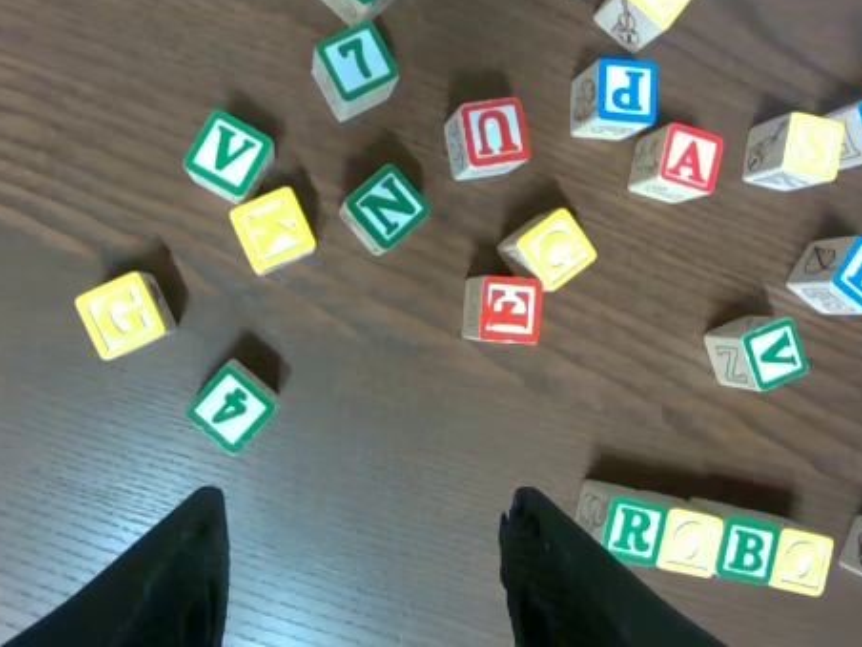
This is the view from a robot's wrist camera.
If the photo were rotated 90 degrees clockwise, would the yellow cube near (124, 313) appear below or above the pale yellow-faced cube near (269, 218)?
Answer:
above
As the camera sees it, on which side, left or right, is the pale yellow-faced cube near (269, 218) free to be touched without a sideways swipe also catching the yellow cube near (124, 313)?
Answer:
right
